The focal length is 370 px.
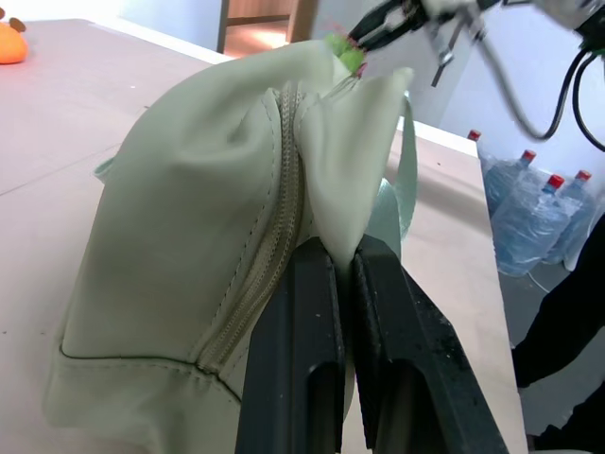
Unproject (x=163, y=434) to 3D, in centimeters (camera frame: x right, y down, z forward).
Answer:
(-4.6, 6.6, 11.6)

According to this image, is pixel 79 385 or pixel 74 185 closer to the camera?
pixel 79 385

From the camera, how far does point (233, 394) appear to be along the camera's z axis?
0.100 meters

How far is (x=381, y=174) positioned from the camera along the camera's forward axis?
0.090 metres

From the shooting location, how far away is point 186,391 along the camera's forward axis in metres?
0.109

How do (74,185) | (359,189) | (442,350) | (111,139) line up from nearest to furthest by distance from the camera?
(442,350) → (359,189) → (74,185) → (111,139)

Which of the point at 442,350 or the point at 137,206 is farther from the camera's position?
the point at 137,206

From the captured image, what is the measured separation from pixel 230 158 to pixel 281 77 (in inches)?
1.67

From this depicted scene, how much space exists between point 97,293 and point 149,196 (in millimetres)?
32

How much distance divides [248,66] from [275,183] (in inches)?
1.76

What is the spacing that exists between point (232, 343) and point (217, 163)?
0.049 metres

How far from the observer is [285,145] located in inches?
3.78

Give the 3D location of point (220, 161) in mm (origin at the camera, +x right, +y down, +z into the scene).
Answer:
(-21, -16, 92)

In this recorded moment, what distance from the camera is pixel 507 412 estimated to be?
8.82 inches

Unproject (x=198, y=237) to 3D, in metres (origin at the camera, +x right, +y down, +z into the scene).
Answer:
(-0.028, 0.003, 0.097)

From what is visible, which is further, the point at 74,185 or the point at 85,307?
the point at 74,185

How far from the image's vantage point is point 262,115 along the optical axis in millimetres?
101

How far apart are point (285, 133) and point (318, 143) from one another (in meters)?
0.010

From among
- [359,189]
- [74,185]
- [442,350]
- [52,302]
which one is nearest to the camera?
[442,350]

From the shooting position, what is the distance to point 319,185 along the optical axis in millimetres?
87

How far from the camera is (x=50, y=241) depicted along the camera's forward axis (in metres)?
0.241

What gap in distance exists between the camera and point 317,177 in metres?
0.088

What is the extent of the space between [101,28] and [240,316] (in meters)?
0.789
